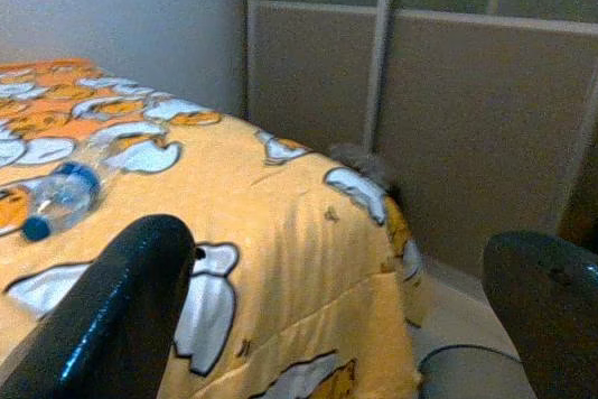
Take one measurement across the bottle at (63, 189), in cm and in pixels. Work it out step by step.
Real span ≈ 6.5 cm
Opposite edges: (50, 175), (86, 215)
Span in the image = √((86 − 50)² + (215 − 175)²) = 54 px
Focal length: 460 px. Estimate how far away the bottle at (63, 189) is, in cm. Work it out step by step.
Distance = focal length × real span / span in the image = 460 × 6.5 / 54 = 55.4 cm
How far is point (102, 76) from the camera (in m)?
1.28
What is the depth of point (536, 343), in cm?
8.4
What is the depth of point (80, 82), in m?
1.20
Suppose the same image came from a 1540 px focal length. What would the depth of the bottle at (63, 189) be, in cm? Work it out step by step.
Distance = focal length × real span / span in the image = 1540 × 6.5 / 54 = 185.4 cm
